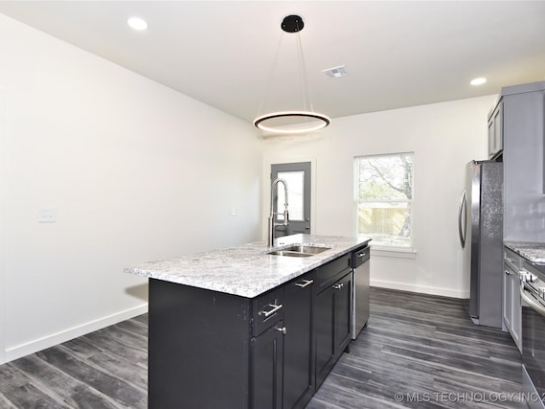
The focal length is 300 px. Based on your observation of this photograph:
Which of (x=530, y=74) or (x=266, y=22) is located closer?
(x=266, y=22)

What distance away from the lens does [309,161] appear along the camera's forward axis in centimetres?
554

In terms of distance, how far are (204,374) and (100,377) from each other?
1311mm

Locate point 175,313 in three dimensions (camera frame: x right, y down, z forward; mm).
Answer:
(-525, 591, 1605)

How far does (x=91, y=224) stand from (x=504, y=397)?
3783mm

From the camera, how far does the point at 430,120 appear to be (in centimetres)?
458

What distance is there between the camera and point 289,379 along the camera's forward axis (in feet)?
5.56

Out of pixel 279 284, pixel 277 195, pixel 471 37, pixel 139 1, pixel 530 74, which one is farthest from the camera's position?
pixel 277 195

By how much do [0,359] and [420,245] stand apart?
5.06 metres

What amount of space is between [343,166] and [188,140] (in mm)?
2635

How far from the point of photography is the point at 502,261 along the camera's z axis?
3.26 meters

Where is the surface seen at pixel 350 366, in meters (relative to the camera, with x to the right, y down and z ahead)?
(0.64, 1.34, 2.49)

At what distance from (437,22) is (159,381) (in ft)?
10.9

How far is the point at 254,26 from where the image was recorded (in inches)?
100

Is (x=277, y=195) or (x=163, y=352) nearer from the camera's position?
(x=163, y=352)

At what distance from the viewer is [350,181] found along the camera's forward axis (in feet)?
17.0

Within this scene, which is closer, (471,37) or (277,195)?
(471,37)

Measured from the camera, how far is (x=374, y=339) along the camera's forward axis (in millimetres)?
2980

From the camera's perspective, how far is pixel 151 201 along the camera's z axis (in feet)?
12.2

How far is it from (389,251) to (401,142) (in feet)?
5.70

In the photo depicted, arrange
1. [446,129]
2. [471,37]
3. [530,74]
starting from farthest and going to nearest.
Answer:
[446,129] → [530,74] → [471,37]

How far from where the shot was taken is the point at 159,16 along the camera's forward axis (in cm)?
243

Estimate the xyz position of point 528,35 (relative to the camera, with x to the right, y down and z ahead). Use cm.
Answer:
(227, -150, 274)
